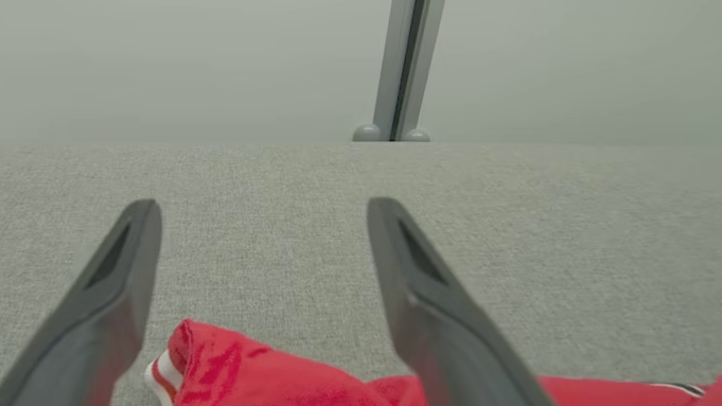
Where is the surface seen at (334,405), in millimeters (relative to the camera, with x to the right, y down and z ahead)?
(-9, 66, 173)

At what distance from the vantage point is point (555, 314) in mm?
270

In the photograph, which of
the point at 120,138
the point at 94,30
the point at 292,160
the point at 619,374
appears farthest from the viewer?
the point at 120,138

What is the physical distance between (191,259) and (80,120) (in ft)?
1.746

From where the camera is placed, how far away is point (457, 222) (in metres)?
0.331

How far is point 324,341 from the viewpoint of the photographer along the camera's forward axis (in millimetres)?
234

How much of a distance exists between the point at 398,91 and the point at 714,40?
0.432 m

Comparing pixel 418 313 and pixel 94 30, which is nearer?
pixel 418 313

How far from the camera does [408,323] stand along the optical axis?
8.5 centimetres

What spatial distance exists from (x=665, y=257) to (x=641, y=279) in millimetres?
33

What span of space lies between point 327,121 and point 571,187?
422 mm

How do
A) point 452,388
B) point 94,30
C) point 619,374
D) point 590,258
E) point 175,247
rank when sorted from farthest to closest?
point 94,30
point 590,258
point 175,247
point 619,374
point 452,388

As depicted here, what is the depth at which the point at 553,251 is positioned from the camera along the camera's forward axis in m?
0.315

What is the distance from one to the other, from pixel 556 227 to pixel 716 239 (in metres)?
0.102

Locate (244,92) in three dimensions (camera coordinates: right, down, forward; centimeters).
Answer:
(-16.2, -15.3, 70.3)

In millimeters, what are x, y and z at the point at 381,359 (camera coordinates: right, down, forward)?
(8, 67, 230)

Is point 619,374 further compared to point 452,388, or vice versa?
point 619,374

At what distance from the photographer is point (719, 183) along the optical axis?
434 millimetres

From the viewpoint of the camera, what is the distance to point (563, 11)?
0.707m

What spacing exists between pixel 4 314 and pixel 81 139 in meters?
0.548

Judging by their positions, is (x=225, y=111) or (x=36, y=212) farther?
(x=225, y=111)

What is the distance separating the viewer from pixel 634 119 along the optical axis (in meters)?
0.820

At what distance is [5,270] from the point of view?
0.243 m
